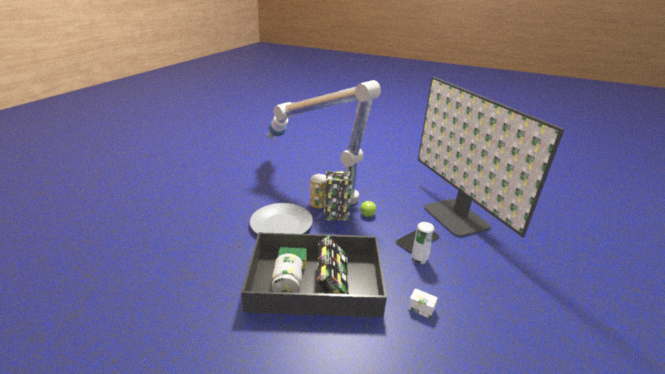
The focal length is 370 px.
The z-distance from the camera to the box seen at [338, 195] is 134.8 cm.
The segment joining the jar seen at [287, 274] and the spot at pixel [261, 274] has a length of 14.0 cm.
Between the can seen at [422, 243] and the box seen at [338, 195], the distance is 35.0 cm.
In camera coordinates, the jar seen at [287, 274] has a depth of 103.0 cm.
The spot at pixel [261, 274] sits 113.3 cm from the camera.
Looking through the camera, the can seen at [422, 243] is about 116.4 cm away.
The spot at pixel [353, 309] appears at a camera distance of 100.2 cm.
